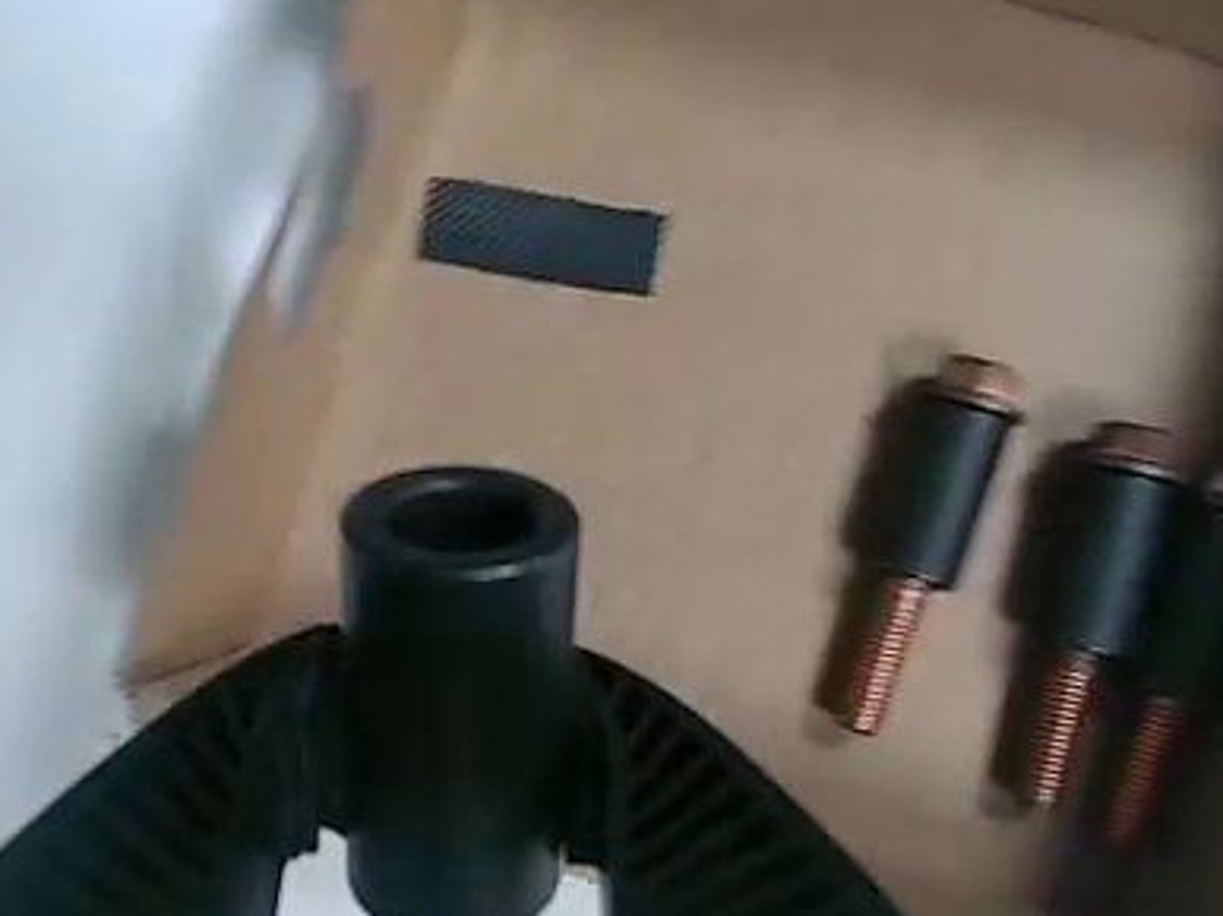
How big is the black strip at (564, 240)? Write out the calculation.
Real size: about 4.7 cm
Edges: (425, 218), (656, 256)
Apparent size = sqrt((656 - 425)^2 + (256 - 218)^2) = 234 px
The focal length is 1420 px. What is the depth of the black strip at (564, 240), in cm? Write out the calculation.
Distance = focal length * real size / apparent size = 1420 * 4.7 / 234 = 28.5 cm
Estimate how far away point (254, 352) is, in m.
0.242
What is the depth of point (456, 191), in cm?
28.5
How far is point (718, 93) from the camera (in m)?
0.282
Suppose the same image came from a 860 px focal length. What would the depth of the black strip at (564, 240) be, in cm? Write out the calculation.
Distance = focal length * real size / apparent size = 860 * 4.7 / 234 = 17.3 cm
